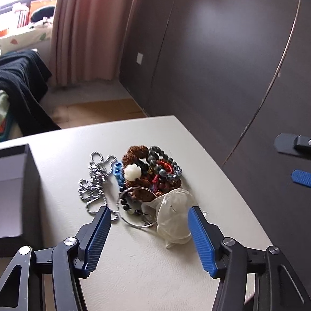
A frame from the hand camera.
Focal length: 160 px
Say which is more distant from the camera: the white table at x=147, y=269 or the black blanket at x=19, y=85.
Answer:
I think the black blanket.
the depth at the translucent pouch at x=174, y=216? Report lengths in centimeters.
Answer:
Somewhere near 16.3 cm.
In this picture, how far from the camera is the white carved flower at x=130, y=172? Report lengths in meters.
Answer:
Looks like 0.167 m.
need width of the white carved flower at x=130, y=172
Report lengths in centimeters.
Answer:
That'd be about 1.7 cm.
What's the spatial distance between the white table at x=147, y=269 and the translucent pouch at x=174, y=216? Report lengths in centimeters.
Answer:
My estimate is 6.4 cm.
